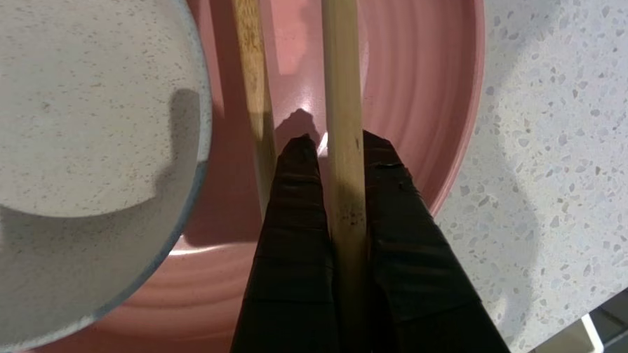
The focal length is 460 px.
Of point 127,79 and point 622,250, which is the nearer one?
point 127,79

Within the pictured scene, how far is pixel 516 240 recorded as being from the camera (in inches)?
7.87

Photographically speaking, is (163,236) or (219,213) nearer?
(163,236)

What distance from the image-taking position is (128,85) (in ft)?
0.491

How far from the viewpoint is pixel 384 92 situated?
16.3cm

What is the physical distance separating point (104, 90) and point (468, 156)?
139 mm

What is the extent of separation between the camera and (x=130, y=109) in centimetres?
15.1

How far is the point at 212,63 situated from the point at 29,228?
0.084 metres

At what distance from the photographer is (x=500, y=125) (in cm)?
18.7

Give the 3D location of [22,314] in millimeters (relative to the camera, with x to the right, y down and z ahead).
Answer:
(-79, 37, 118)

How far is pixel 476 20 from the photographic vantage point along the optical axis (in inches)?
5.63

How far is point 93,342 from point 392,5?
0.152 meters

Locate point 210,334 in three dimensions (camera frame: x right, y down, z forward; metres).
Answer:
(-0.036, 0.055, 0.156)

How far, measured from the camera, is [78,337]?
147 millimetres

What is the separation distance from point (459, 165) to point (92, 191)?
125mm

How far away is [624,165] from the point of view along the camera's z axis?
202 mm

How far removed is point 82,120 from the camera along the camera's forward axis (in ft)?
0.490

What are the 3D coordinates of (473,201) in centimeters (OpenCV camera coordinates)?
(6.5, 1.0, 19.2)

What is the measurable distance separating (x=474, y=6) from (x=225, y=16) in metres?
0.082

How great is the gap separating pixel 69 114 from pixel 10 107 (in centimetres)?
1.9
